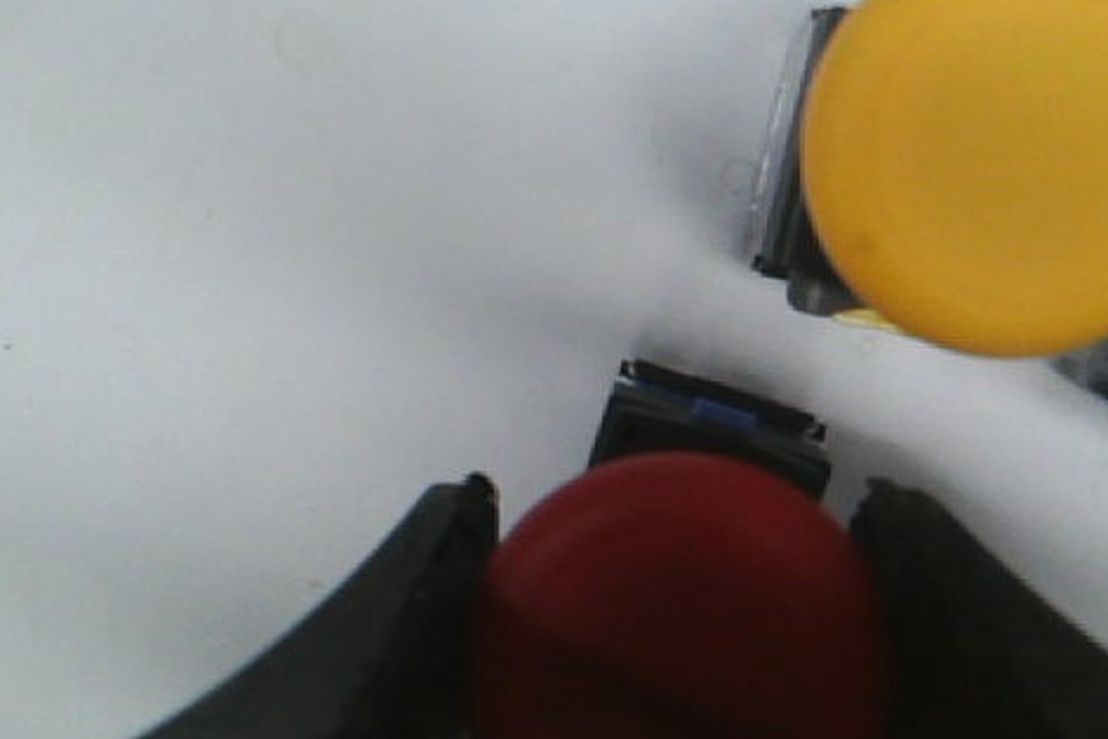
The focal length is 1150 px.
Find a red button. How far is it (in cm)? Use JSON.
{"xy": [678, 674], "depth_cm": 10.3}
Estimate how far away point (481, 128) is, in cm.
17.4
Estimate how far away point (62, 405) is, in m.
0.174
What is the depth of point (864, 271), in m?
0.103
